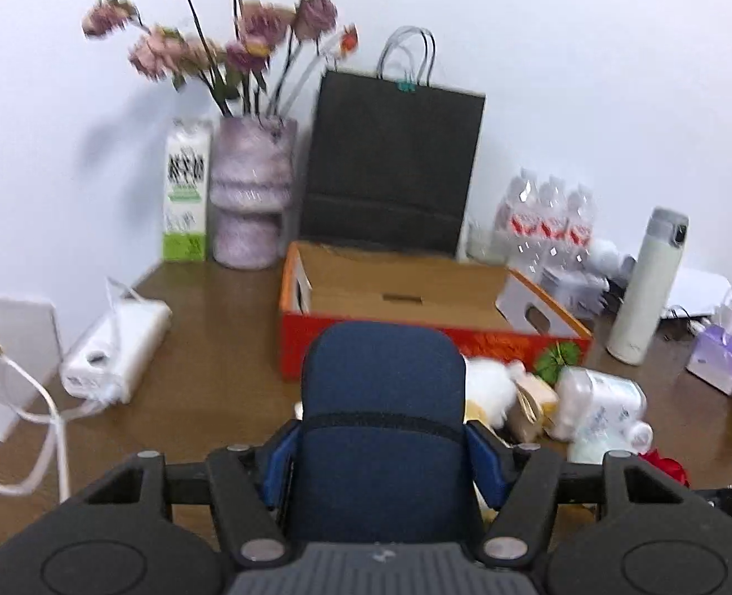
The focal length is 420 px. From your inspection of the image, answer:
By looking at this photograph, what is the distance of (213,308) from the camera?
19.49 inches

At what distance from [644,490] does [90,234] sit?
885mm

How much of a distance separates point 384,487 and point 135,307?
15.69 inches

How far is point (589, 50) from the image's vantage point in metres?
0.619

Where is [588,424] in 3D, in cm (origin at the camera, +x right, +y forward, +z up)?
(20.0, 32.5, -11.2)

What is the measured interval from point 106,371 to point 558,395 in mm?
396

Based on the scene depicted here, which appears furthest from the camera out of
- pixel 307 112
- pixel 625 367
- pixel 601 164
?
pixel 601 164

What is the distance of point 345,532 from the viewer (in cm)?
9.9

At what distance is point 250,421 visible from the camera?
0.318 metres

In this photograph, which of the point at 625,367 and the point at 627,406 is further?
the point at 625,367

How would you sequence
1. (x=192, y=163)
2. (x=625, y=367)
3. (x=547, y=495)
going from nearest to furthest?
(x=547, y=495), (x=625, y=367), (x=192, y=163)

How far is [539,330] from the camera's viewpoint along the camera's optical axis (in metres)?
0.504

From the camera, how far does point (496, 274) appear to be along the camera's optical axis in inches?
23.66

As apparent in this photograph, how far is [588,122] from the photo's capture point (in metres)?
0.676

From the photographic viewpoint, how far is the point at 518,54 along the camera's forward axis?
62.5cm

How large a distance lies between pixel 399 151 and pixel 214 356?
39.5 cm

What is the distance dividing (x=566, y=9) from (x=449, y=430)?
0.835 metres

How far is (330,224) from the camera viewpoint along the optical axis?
626 millimetres

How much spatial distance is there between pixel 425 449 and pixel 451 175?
559 mm

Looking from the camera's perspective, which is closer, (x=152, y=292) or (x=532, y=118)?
(x=152, y=292)

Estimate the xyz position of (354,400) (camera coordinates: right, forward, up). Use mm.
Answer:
(-4, 124, -31)

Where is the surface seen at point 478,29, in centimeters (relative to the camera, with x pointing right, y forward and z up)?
(18.9, 60.6, 47.8)

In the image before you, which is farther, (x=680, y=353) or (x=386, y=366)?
(x=680, y=353)
